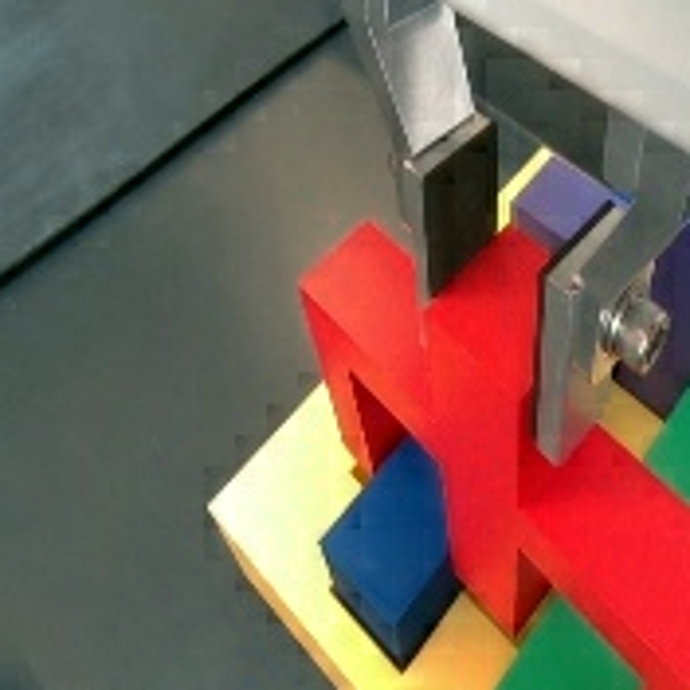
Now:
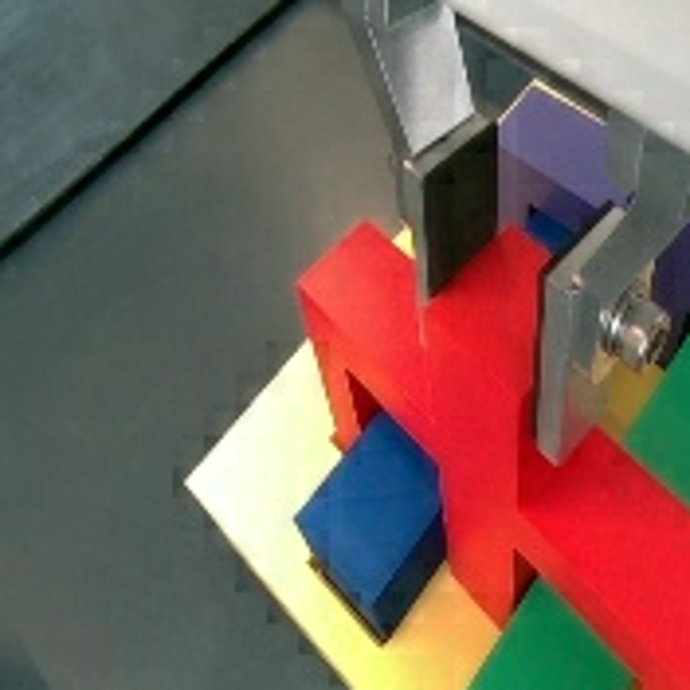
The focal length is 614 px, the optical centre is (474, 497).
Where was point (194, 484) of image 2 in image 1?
[217, 509]
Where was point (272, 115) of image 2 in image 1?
[285, 160]
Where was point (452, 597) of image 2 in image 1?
[469, 628]
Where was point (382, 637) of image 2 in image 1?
[402, 663]
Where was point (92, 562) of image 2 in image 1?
[100, 583]
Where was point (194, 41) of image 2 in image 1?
[210, 84]
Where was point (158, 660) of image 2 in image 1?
[167, 683]
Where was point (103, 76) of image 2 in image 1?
[122, 111]
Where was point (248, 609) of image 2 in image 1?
[258, 635]
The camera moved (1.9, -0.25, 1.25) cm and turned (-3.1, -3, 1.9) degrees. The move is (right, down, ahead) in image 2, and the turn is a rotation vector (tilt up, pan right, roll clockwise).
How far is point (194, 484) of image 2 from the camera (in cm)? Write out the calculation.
Match in image 1: (217, 509)
Lens distortion: small
With the camera's turn undone = (217, 509) rotated by (3.1, 3, -1.9) degrees = (254, 484)
Shift in x = 254 - 194 = 60 px
Pixels from centre = 254 - 474 = -220 px
Depth = (focal length * move right - pixels from centre * move ahead) / shift = (614 * 1.9 - (-220) * 1.25) / 60 = (1166.6 - (-275)) / 60 = 1441.6 / 60 = 24.0 cm
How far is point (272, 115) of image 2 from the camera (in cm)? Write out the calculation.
Match in image 1: (285, 160)
Lens distortion: small, but non-square pixels can throw off triangulation
Depth ~ 39.8 cm
